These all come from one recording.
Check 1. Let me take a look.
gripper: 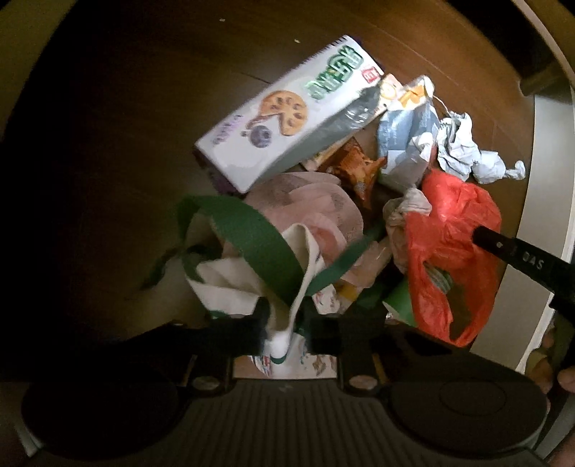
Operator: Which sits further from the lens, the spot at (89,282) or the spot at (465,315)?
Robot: The farther one is the spot at (465,315).
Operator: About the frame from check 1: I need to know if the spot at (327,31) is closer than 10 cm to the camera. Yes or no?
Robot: No
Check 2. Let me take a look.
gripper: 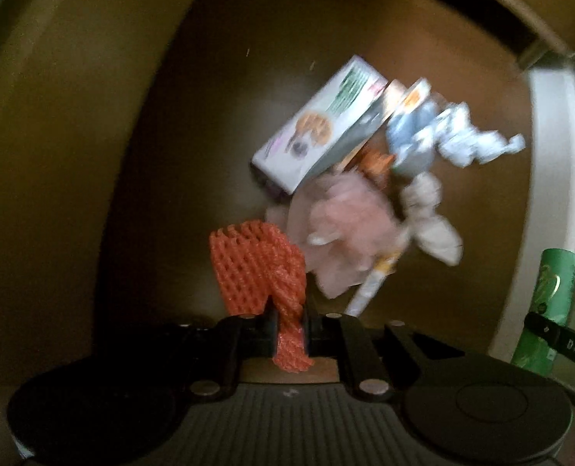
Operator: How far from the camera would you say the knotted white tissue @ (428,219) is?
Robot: Close to 31.8 cm.
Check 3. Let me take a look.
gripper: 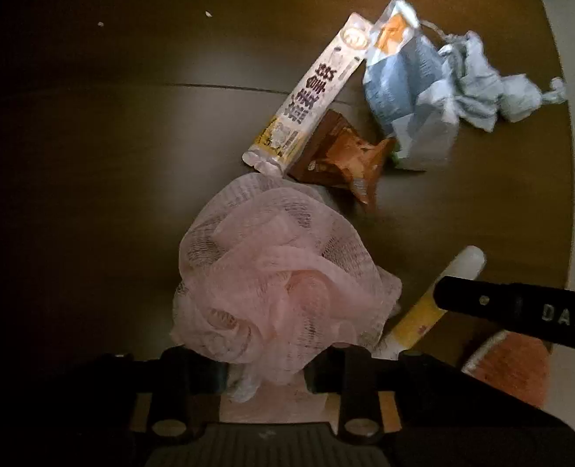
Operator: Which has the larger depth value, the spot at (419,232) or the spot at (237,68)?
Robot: I'd go with the spot at (419,232).
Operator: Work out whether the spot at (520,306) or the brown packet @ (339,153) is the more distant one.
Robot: The brown packet @ (339,153) lies farther out.
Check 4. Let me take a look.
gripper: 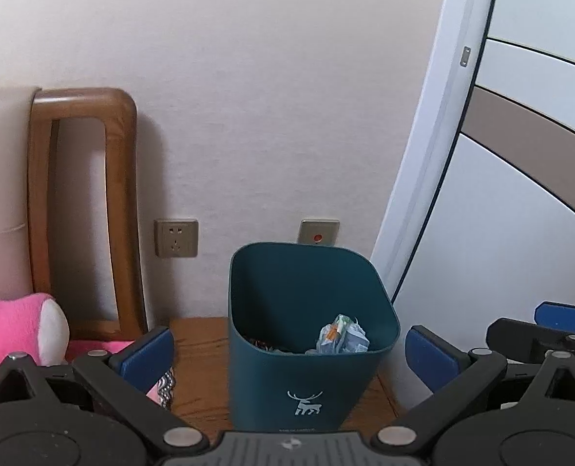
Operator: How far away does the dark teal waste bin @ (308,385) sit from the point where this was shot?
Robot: It's about 43.5 cm away.
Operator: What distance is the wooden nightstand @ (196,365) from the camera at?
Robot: 67.9 cm or so.
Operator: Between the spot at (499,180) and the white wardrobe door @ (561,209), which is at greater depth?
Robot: The spot at (499,180) is further.
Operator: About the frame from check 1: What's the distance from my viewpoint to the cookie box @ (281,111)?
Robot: Somewhere near 19.5 cm.
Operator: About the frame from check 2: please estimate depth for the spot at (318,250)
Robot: The depth is 28.6 cm.
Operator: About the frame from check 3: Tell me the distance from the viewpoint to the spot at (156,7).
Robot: Roughly 19.4 cm.
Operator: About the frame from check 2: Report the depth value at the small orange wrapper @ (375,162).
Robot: It's roughly 31.3 cm from the lens.
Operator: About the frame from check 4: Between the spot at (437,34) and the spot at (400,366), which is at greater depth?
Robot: The spot at (400,366) lies farther out.
